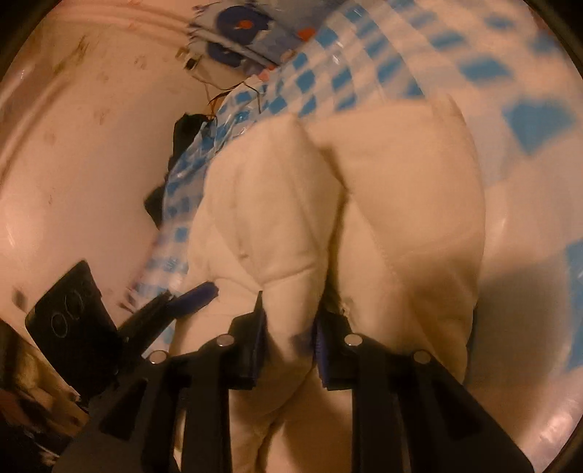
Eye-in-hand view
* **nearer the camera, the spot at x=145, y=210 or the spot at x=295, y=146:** The spot at x=295, y=146
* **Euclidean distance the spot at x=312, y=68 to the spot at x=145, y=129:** 99.7 centimetres
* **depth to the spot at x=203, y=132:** 72.3 centimetres
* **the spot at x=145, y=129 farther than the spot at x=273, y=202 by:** 82.0 centimetres
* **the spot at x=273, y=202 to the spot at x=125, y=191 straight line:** 112.0 centimetres
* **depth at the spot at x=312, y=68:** 44.3 centimetres
